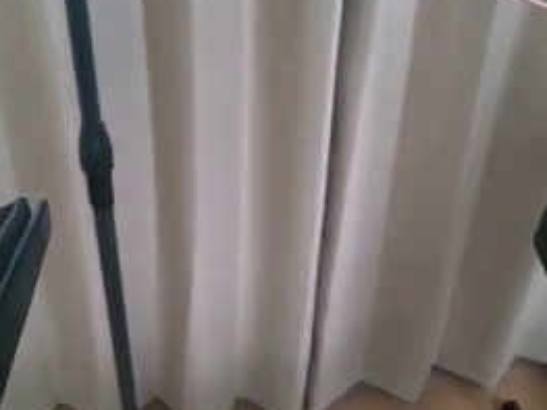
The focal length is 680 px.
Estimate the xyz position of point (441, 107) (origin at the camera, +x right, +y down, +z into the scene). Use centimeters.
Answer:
(25.5, -14.7, 106.0)

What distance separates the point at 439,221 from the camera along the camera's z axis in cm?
116.7

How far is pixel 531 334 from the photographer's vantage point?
150.5 centimetres

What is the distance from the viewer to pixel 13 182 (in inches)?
41.05

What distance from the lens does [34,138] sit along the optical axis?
98.2 centimetres

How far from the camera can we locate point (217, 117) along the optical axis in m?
1.003

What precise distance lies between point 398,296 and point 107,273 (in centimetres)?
66.5

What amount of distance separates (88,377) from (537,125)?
928mm

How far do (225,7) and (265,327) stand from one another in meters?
0.628

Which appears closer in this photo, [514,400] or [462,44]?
[462,44]

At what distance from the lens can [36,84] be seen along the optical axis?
0.926 m

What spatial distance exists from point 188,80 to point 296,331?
54.1 cm

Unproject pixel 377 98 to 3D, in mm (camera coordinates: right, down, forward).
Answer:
(152, -154, 1021)

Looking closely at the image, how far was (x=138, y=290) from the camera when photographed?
1.204 m

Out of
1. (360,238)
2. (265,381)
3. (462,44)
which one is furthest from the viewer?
(265,381)

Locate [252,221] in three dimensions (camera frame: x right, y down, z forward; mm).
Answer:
(-35, 29, 1166)

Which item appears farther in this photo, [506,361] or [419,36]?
[506,361]

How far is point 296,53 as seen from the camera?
94.8 cm

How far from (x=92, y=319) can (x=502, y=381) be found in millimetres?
927

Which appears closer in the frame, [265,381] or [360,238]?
[360,238]

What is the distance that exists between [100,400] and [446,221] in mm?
754

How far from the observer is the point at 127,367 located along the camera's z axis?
91.6cm

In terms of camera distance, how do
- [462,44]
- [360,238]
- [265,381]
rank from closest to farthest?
[462,44]
[360,238]
[265,381]
